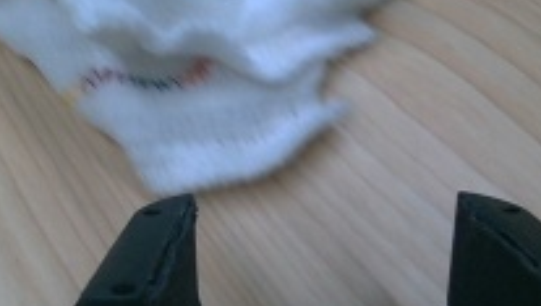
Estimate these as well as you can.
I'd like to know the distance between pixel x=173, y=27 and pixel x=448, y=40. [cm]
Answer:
about 7.4 cm
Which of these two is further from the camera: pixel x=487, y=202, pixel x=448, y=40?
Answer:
pixel x=448, y=40
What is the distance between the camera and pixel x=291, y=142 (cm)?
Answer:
about 13.7 cm
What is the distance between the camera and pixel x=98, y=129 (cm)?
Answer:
about 14.1 cm
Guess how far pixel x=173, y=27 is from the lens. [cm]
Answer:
about 14.1 cm
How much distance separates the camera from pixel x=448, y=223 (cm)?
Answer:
about 12.9 cm
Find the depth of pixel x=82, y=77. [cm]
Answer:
about 14.0 cm
